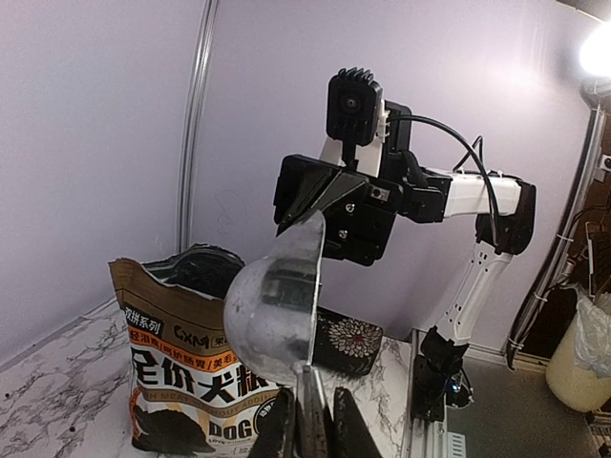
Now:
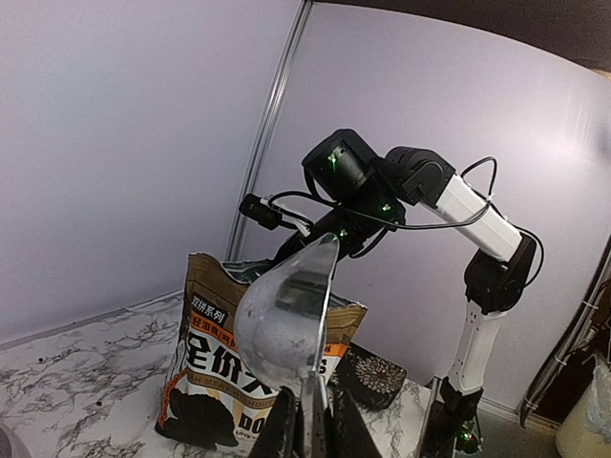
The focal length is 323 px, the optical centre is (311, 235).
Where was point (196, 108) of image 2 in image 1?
[114, 88]
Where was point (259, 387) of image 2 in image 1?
[217, 396]
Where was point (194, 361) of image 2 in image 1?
[143, 377]
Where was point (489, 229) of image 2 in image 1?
moved
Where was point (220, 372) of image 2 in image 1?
[174, 384]
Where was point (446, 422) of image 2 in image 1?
[432, 378]
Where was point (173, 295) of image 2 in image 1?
hidden
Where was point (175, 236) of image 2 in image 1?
[117, 228]
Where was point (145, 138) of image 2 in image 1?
[64, 133]
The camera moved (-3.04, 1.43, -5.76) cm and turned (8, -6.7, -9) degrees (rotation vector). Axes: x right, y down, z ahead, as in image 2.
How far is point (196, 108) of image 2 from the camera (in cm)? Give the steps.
Same point in image 1: (114, 88)
Lens distortion: too large to triangulate
Estimated depth ≈ 70.8 cm
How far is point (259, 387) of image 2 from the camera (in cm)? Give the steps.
Same point in image 1: (217, 396)
Lens distortion: too large to triangulate
Estimated depth ≈ 32.9 cm
